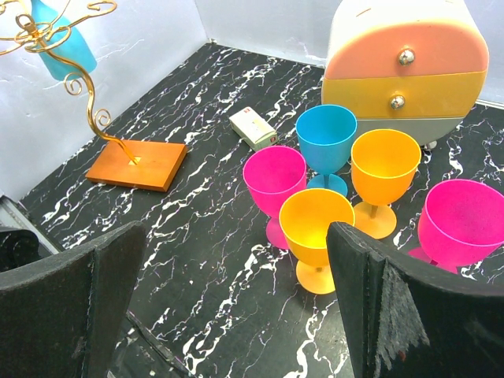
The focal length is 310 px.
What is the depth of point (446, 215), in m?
0.379
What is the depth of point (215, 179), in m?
0.639
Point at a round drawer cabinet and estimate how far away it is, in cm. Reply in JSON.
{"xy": [405, 71], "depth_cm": 44.0}
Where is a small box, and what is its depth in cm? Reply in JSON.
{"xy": [253, 128], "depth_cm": 65.2}
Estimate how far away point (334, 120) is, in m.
0.466
